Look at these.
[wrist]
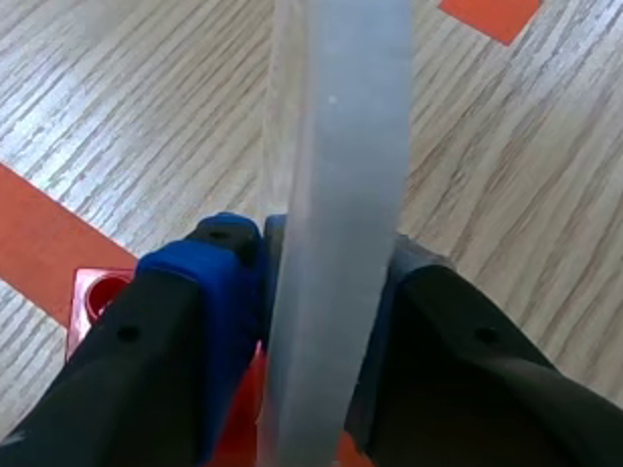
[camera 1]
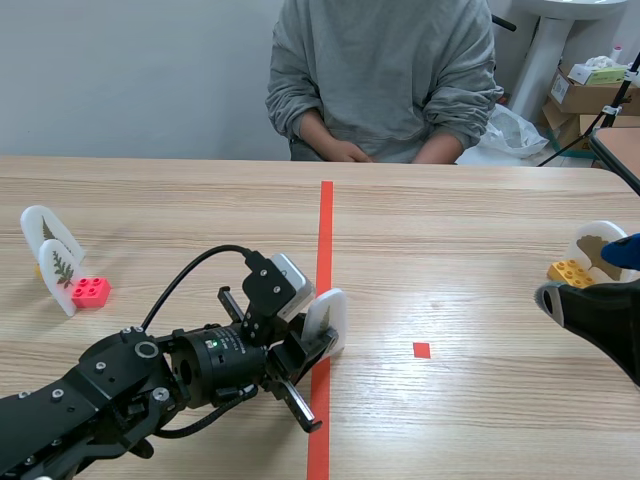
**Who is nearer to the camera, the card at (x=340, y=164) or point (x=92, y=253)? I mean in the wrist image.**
the card at (x=340, y=164)

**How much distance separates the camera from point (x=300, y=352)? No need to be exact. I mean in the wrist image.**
9 centimetres

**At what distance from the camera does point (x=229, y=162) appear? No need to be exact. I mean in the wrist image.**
17 centimetres

